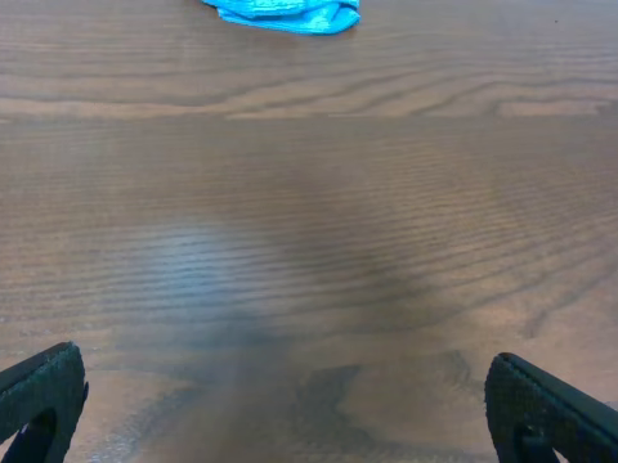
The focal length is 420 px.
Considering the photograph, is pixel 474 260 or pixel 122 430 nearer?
pixel 122 430

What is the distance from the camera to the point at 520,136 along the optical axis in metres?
0.338

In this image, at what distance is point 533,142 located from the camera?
33.7cm

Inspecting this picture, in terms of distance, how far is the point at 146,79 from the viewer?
0.981 ft

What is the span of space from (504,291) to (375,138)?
0.134 m

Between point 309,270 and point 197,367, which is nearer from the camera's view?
point 197,367

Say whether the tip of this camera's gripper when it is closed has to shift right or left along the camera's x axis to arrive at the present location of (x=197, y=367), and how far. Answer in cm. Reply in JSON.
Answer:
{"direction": "left", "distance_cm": 4.6}

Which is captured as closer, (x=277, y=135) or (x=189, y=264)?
(x=189, y=264)

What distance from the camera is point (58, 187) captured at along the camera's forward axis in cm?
23.3

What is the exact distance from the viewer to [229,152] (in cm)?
27.3

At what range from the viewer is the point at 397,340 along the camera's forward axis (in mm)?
221

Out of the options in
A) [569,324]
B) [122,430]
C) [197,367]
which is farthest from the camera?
[569,324]

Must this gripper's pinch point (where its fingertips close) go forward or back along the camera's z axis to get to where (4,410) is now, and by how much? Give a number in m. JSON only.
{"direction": "back", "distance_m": 0.028}

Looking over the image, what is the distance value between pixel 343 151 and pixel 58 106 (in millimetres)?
195

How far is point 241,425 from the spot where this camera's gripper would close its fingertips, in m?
0.105

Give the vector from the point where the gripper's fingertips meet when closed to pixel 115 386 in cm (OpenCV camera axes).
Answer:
(-8.1, 3.5, 8.7)

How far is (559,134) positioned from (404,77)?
0.133 m

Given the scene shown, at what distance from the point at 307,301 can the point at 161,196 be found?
106 millimetres

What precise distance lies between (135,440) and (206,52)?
0.924 feet

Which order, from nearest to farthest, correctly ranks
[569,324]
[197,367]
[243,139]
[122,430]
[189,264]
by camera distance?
[122,430]
[197,367]
[189,264]
[569,324]
[243,139]

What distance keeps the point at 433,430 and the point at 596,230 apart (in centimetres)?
19.2

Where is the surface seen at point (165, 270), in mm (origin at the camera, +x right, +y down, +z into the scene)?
(-76, 21, 217)

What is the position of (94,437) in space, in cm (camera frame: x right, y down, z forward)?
(-9.0, 8.7, 16.9)

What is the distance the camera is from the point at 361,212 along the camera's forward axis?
0.265m

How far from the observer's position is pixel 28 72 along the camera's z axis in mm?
282

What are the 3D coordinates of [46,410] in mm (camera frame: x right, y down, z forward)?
(-52, 36, 79)

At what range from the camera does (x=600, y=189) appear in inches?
12.54
